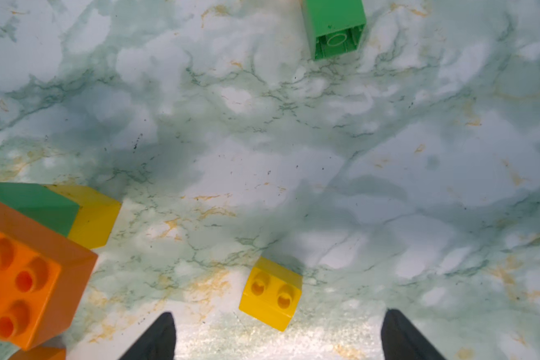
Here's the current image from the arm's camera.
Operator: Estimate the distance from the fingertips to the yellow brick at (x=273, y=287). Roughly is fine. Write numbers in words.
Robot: six centimetres
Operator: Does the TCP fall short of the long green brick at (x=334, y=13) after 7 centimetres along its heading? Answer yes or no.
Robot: yes
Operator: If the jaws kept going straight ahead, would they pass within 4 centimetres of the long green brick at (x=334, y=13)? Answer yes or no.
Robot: no
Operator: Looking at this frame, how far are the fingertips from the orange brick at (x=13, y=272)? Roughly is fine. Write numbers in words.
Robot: ten centimetres
